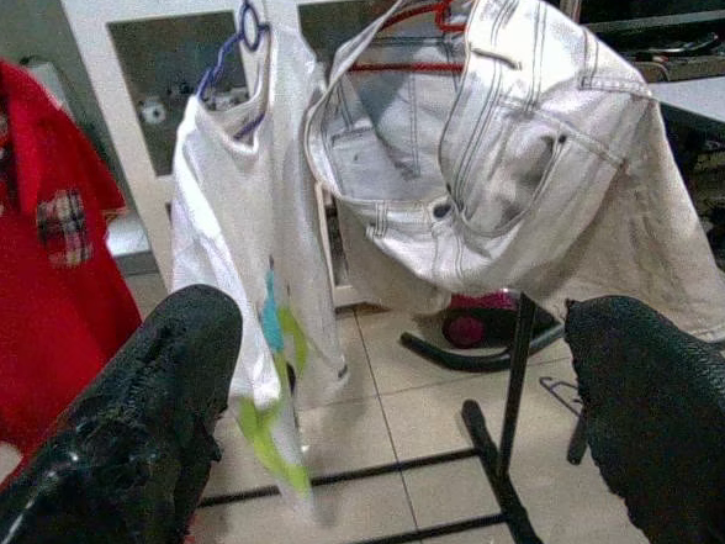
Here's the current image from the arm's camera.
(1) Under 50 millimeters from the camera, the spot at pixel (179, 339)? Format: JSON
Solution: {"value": false}
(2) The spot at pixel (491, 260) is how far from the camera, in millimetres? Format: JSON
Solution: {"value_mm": 530}
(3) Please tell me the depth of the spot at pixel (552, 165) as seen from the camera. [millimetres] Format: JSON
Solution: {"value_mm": 464}
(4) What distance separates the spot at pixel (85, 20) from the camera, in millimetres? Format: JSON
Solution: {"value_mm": 935}
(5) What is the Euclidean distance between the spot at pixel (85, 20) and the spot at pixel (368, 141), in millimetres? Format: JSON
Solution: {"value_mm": 685}
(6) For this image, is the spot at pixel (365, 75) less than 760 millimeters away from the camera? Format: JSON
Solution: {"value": true}
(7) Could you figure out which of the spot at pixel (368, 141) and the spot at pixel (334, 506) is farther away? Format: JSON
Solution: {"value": "spot at pixel (334, 506)"}
